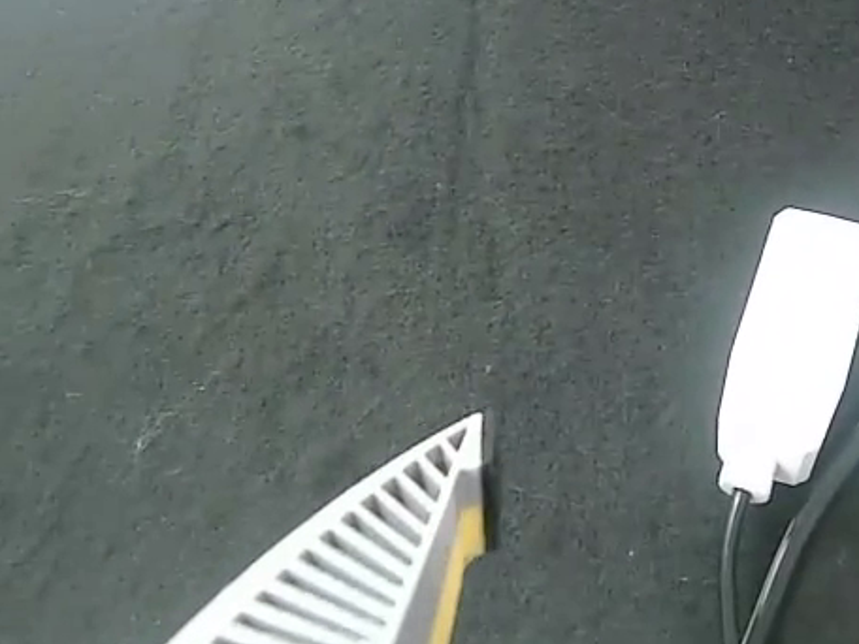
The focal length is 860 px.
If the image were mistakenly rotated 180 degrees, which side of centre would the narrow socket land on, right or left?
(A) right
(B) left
(B) left
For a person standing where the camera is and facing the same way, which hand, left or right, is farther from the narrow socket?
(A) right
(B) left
(B) left
